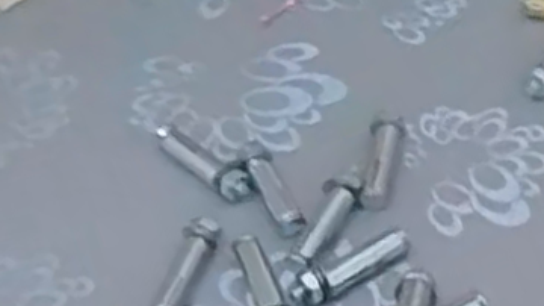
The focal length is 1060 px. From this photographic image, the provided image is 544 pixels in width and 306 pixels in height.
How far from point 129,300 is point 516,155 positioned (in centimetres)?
18.5

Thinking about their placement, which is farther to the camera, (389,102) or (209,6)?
(209,6)

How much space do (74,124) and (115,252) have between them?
0.283 ft

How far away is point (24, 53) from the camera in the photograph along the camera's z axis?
22.03 inches

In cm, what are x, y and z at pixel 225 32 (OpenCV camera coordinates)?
(-2.5, -6.4, 56.4)

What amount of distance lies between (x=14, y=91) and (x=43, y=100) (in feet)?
0.056

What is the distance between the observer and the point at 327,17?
0.565 meters

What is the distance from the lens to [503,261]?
445 mm

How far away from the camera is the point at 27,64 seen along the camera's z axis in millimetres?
553

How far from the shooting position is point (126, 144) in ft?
1.680

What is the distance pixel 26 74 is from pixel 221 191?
13.7 centimetres

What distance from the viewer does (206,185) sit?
0.480m

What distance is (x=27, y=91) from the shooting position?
53.9 cm

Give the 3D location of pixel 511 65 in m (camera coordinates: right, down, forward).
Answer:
(0.118, -0.043, 0.518)

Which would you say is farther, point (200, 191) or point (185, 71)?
point (185, 71)

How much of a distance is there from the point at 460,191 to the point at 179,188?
12.7 centimetres

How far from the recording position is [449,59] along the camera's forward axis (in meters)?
0.529

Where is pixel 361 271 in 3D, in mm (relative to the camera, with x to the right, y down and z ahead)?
(37, 49, 441)

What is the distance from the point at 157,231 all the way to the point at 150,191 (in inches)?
1.04

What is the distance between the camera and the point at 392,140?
48.6cm

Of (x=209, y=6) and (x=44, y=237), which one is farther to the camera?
(x=209, y=6)
